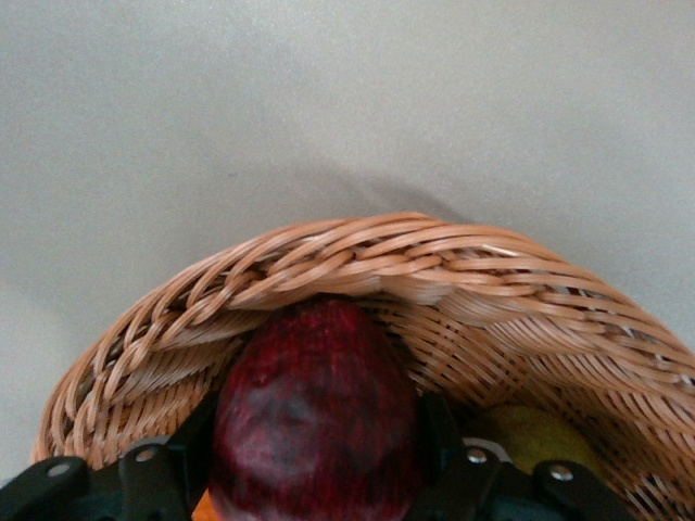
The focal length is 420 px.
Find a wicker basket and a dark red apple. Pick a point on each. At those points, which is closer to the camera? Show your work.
Wicker basket: at (495, 322), depth: about 15.2 cm
Dark red apple: at (317, 429), depth: about 11.4 cm
Depths: 11.4 < 15.2
Closer: dark red apple
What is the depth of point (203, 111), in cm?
17.3
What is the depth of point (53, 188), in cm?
18.3
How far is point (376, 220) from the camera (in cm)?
11.6
